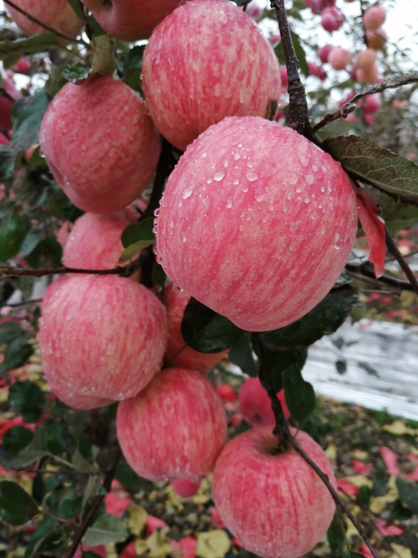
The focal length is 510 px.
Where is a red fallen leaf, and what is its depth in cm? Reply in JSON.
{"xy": [372, 229], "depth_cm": 19.6}
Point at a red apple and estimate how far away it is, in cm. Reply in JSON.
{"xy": [257, 222], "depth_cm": 18.2}
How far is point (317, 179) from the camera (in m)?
0.184
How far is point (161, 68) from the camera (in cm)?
24.1
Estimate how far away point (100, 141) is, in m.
0.267
